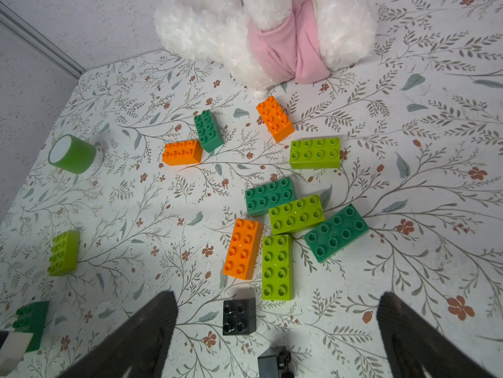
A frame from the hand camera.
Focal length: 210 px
the short lime brick near [276, 286] depth estimate - 0.229 m.
lateral correction for the short lime brick near [276, 286] - 0.002 m left.
